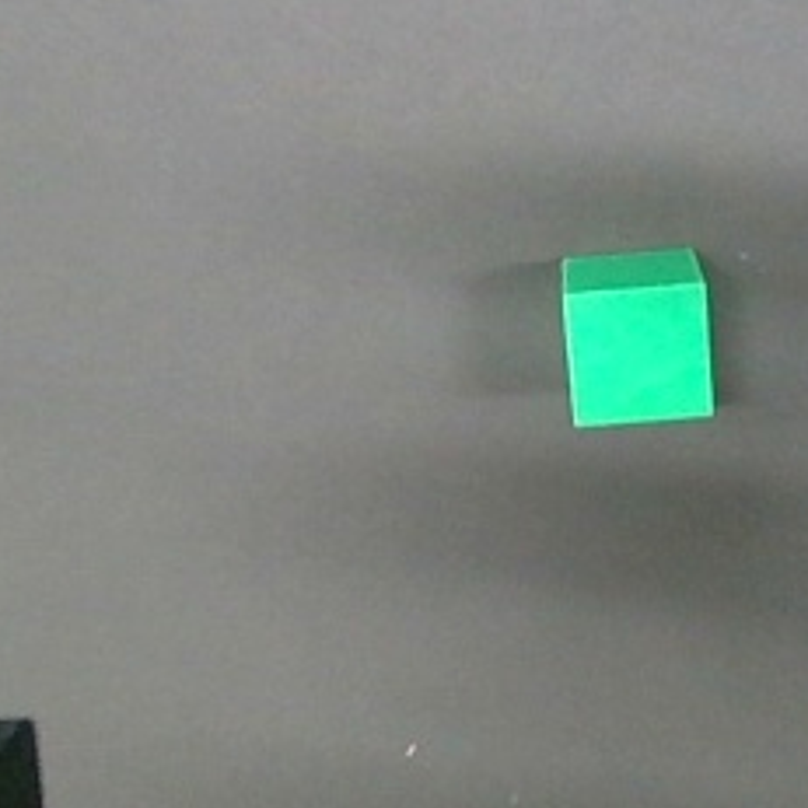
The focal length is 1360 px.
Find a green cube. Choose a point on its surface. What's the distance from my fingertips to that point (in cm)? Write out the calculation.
Where the fingertips would meet: pixel (443, 803), depth ≈ 16.4 cm
Green cube: pixel (638, 334), depth ≈ 33.7 cm
Forward = object depth - fingertip depth = 33.7 - 16.4 = 17.3 cm
Right of the fingertips ≈ 3.7 cm
Down from the fingertips ≈ -5.2 cm
Total distance = sqrt(forward^2 + right^2 + down^2) = sqrt(17.3^2 + 3.7^2 + (-5.2)^2) = 18.4 cm
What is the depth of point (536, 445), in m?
0.380
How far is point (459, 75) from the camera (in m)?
0.352
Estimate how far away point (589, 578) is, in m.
0.390
